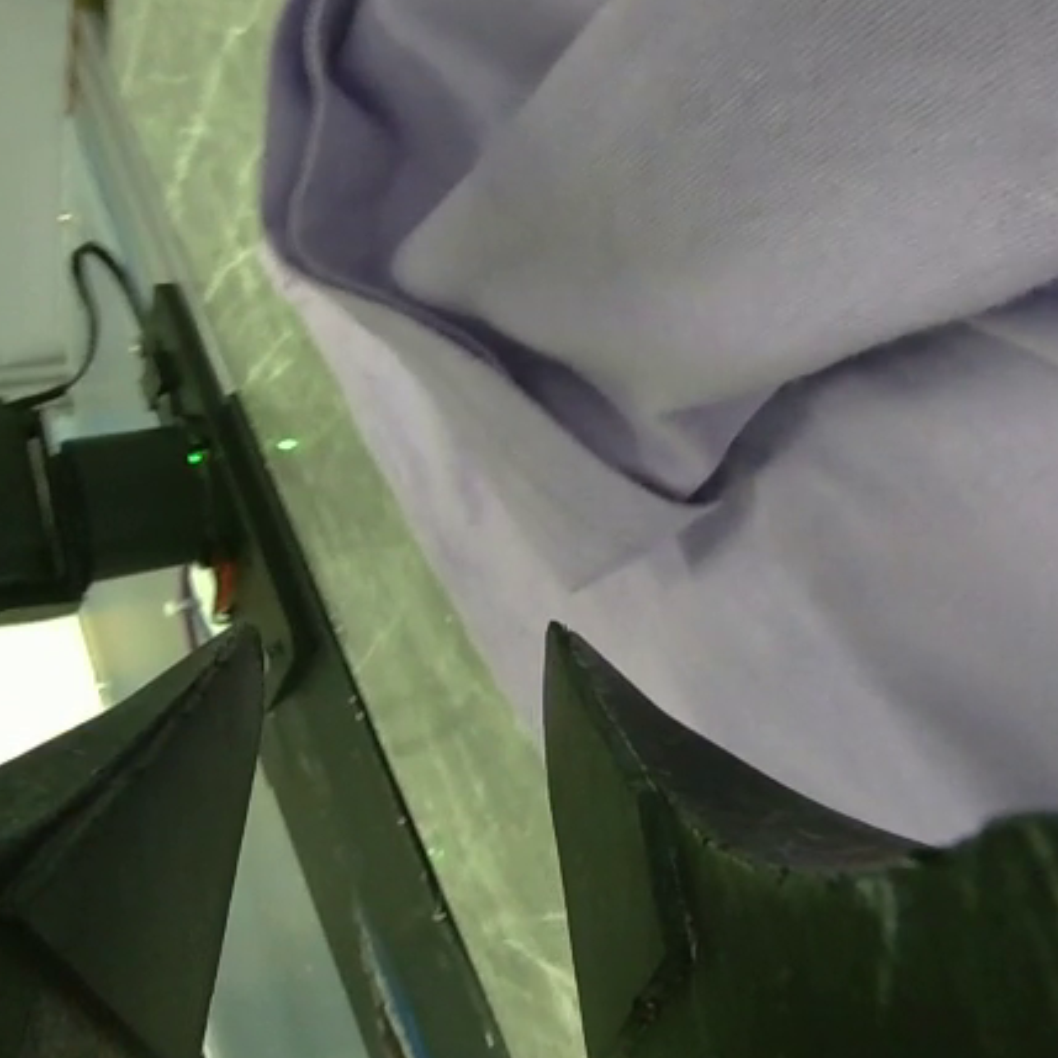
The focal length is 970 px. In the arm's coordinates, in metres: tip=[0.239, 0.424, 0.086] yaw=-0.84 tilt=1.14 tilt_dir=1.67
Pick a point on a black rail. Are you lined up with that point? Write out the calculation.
Black rail: pixel (344, 783)
Spot straight below the gripper: (730, 570)
Error right in the picture: about -0.183 m
Error up in the picture: about -0.145 m
Picture right, in the arm's axes = (cos(yaw), sin(yaw)) = (cos(-0.84), sin(-0.84)) = (0.667, -0.745)
Picture up, in the arm's axes = (-sin(yaw), cos(yaw)) = (0.745, 0.667)
Move = error right * picture right + error up * picture up = -0.183 * (0.667, -0.745) + (-0.145) * (0.745, 0.667) = (-0.230, 0.040) m
New position = tip + move = (0.239, 0.424) + (-0.230, 0.040) = (0.009, 0.464) m
Distance to move = sqrt((-0.230)^2 + 0.040^2) = 0.233 m
Lined up (within 0.02 m)? 0.233 >= 0.02, so no
